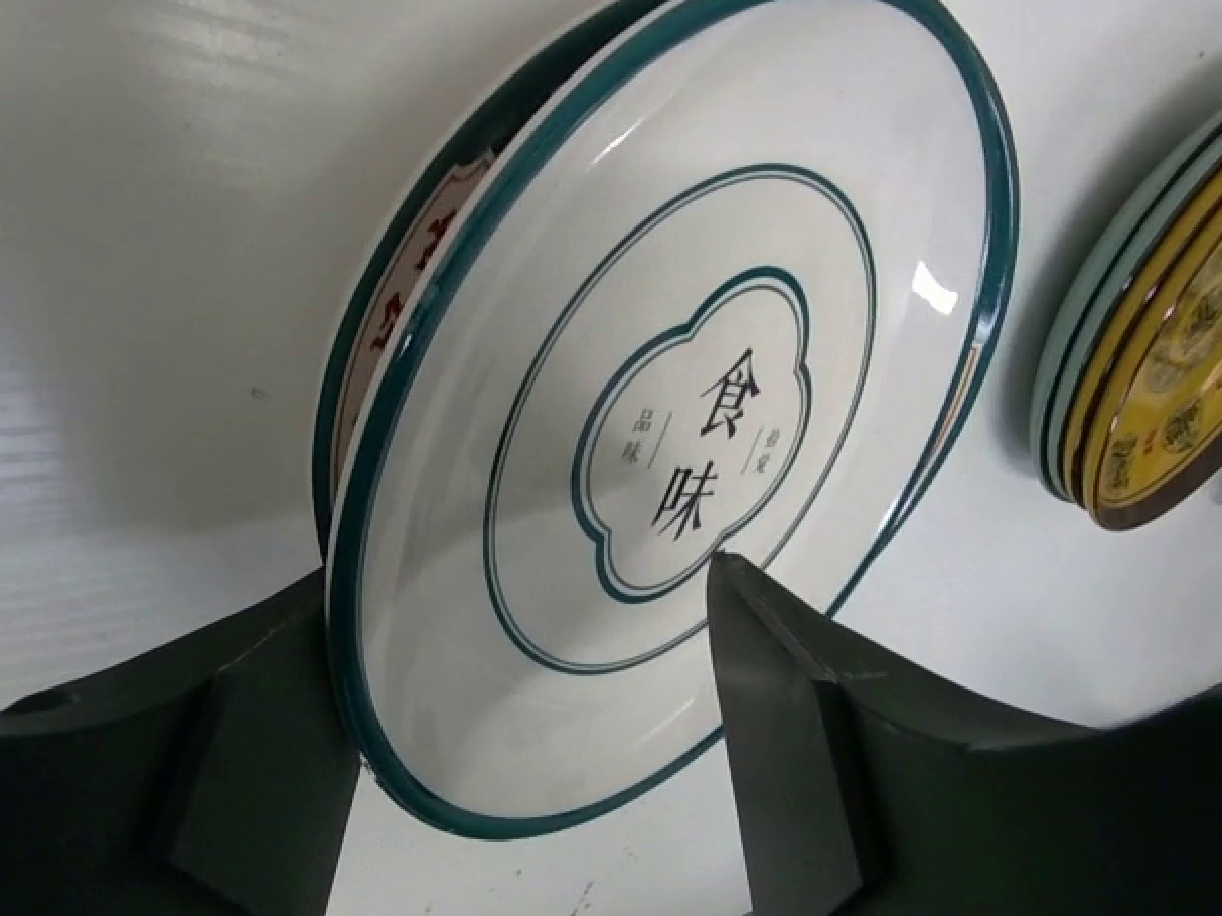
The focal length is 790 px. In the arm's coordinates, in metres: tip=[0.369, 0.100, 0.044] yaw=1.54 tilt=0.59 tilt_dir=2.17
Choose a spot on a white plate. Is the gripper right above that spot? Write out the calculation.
White plate: pixel (699, 429)
Spot straight below the gripper: (528, 544)
Offset right in the picture ≈ 0.045 m
Offset up in the picture ≈ 0.011 m
Picture right, in the arm's axes = (cos(yaw), sin(yaw)) = (cos(1.54), sin(1.54)) = (0.031, 1.000)
Picture up, in the arm's axes = (-sin(yaw), cos(yaw)) = (-1.000, 0.031)
Move = offset right × picture right + offset up × picture up = 0.045 × (0.031, 1.000) + 0.011 × (-1.000, 0.031) = (-0.010, 0.045) m
Target = tip + move = (0.369, 0.100) + (-0.010, 0.045) = (0.359, 0.145) m
Distance to move = √((-0.010)² + 0.045²) = 0.046 m
Lined up (within 0.02 m)? 0.046 ≥ 0.02, so no
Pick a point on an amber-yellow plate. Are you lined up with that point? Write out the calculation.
Amber-yellow plate: pixel (1162, 389)
Spot straight below the gripper: (528, 544)
Offset right in the picture ≈ 0.244 m
Offset up in the picture ≈ -0.022 m (measured in the arm's xy plane; from this camera angle, the point appears above the landing spot)
Picture right, in the arm's axes = (cos(yaw), sin(yaw)) = (cos(1.54), sin(1.54)) = (0.031, 1.000)
Picture up, in the arm's axes = (-sin(yaw), cos(yaw)) = (-1.000, 0.031)
Move = offset right × picture right + offset up × picture up = 0.244 × (0.031, 1.000) + (-0.022) × (-1.000, 0.031) = (0.030, 0.243) m
Target = tip + move = (0.369, 0.100) + (0.030, 0.243) = (0.399, 0.343) m
Distance to move = √(0.030² + 0.243²) = 0.245 m
Lined up (within 0.02 m)? 0.245 ≥ 0.02, so no
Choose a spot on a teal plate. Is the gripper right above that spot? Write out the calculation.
Teal plate: pixel (1061, 369)
Spot straight below the gripper: (528, 544)
Offset right in the picture ≈ 0.183 m
Offset up in the picture ≈ -0.003 m
Picture right, in the arm's axes = (cos(yaw), sin(yaw)) = (cos(1.54), sin(1.54)) = (0.031, 1.000)
Picture up, in the arm's axes = (-sin(yaw), cos(yaw)) = (-1.000, 0.031)
Move = offset right × picture right + offset up × picture up = 0.183 × (0.031, 1.000) + (-0.003) × (-1.000, 0.031) = (0.009, 0.183) m
Target = tip + move = (0.369, 0.100) + (0.009, 0.183) = (0.378, 0.283) m
Distance to move = √(0.009² + 0.183²) = 0.183 m
Lined up (within 0.02 m)? 0.183 ≥ 0.02, so no
